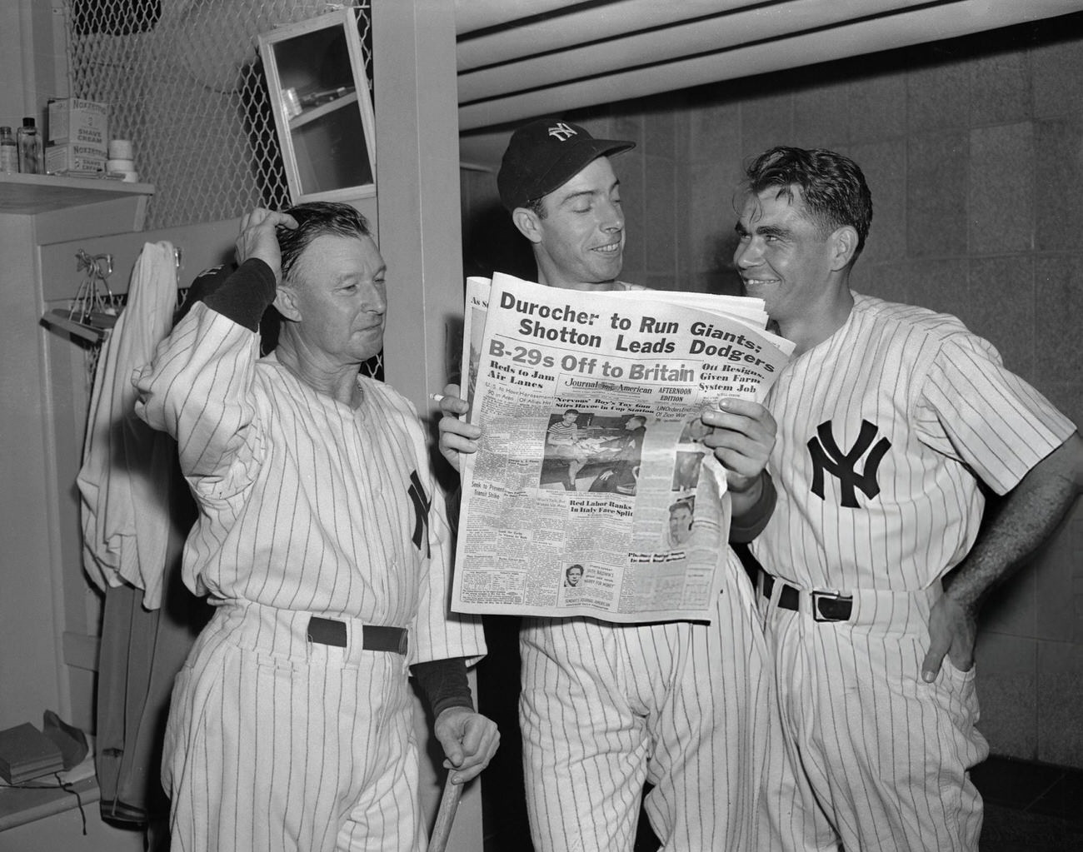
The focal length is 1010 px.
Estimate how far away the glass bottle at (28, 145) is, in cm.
256.4
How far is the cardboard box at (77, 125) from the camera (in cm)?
251.0
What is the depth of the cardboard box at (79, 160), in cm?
249.2
